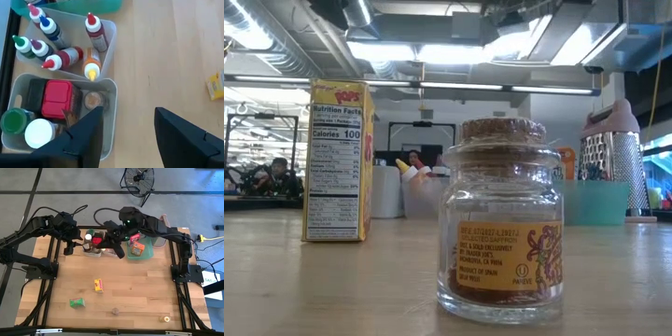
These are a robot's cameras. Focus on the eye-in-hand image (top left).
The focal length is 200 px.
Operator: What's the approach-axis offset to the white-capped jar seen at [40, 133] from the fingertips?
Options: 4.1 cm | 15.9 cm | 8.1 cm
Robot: 15.9 cm
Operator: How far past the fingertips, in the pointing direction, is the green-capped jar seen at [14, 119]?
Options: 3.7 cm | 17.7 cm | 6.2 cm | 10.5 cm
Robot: 17.7 cm
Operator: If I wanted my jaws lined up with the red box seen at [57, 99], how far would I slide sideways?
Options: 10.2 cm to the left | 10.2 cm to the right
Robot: 10.2 cm to the left
